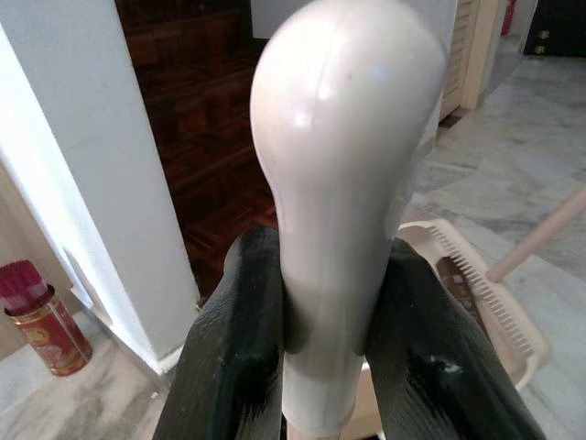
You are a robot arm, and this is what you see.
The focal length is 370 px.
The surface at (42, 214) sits 87.4 centimetres from the camera.
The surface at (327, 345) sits 7.9 centimetres from the camera.
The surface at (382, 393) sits 7.1 centimetres from the camera.
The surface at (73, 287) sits 111.4 centimetres from the camera.
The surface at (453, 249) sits 53.5 centimetres from the camera.
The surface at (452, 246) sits 53.7 centimetres from the camera.
